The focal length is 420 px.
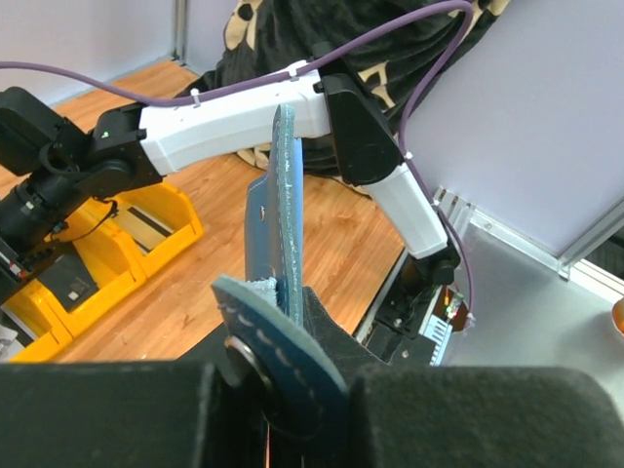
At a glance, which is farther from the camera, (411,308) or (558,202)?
(558,202)

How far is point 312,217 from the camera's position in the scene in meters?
0.784

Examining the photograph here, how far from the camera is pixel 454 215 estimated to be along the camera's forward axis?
2.948 ft

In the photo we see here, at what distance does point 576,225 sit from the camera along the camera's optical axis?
0.849 m

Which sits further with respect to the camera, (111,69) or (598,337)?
(111,69)

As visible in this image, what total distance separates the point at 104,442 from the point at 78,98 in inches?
37.98

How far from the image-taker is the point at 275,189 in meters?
0.104

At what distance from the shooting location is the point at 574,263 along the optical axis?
2.905 feet

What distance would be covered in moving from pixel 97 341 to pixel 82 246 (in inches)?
6.05

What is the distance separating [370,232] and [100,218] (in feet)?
1.531

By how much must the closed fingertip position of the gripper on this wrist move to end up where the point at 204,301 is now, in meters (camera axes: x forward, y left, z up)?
(0.461, 0.150, -0.079)

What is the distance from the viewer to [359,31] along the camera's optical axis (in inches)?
23.83

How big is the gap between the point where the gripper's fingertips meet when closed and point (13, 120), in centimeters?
35.3

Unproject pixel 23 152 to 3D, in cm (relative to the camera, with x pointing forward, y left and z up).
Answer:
(37.7, 27.0, 7.6)

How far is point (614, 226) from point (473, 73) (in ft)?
1.273

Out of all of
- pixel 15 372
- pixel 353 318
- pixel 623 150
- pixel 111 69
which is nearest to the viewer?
pixel 15 372

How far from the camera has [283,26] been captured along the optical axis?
64.2cm

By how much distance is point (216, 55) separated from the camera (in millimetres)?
1011

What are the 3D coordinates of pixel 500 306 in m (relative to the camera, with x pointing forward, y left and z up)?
(0.768, -0.337, -0.130)

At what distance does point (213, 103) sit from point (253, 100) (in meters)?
0.041

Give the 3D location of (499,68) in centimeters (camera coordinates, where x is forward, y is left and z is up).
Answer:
(76.1, -33.1, 29.3)

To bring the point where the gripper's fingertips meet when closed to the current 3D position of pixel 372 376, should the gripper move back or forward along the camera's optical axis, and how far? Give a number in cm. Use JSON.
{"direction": "back", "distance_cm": 11.4}

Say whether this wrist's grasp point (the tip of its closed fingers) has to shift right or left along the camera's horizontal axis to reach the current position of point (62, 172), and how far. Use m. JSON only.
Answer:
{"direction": "left", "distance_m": 0.231}

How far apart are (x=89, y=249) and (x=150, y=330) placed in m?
0.156

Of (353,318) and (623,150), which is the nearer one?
(353,318)

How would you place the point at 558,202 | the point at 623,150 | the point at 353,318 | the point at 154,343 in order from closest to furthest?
the point at 154,343
the point at 353,318
the point at 623,150
the point at 558,202

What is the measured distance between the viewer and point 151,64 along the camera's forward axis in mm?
973
